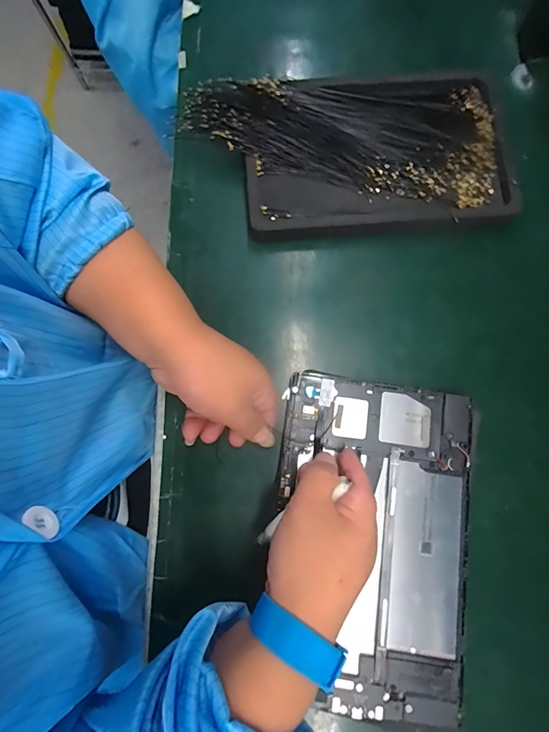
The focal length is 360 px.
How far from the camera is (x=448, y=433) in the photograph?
0.956 feet

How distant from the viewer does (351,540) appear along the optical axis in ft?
0.700

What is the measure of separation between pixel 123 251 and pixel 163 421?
148mm

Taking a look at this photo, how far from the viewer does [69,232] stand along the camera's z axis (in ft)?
0.711

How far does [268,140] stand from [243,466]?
297 mm

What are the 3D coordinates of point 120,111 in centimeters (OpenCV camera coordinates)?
(-49.5, -81.8, 114.9)

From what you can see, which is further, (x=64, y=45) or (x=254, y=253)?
(x=64, y=45)

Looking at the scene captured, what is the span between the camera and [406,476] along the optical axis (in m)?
0.287

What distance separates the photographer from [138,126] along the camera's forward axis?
1.193 m

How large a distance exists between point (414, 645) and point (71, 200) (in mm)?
387

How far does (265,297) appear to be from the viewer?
1.090ft

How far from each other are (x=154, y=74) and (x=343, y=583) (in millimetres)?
817

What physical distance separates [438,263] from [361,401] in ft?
0.505

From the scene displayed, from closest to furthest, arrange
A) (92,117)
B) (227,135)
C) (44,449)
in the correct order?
(44,449), (227,135), (92,117)

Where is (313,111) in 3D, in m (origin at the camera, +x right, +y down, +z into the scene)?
(0.036, -0.239, 0.336)

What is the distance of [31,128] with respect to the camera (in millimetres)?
198

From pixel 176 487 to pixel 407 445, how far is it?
196 mm

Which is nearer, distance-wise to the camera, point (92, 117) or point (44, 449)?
point (44, 449)

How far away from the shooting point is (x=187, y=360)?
9.29 inches

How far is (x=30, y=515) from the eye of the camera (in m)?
0.192

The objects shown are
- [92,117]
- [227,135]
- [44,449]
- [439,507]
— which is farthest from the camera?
[92,117]

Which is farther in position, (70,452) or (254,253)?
(254,253)

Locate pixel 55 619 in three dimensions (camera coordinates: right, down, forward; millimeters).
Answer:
(-116, 134, 189)
